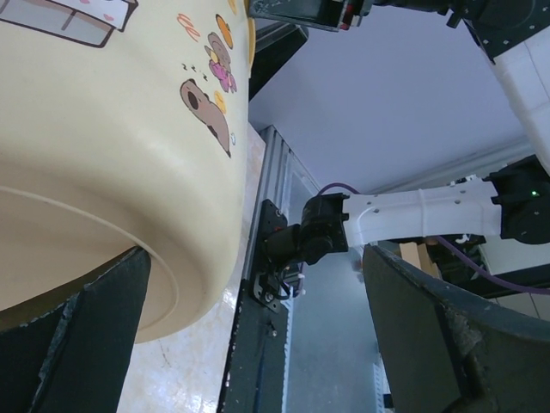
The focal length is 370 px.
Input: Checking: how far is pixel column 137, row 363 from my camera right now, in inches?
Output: 13.9 inches
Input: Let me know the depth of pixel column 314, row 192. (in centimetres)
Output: 88.9 centimetres
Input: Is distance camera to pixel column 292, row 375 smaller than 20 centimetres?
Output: no
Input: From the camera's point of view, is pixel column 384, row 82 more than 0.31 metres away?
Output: yes
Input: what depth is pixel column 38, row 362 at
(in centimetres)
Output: 7.0 centimetres
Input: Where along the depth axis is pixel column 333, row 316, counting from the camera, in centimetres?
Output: 75.7 centimetres
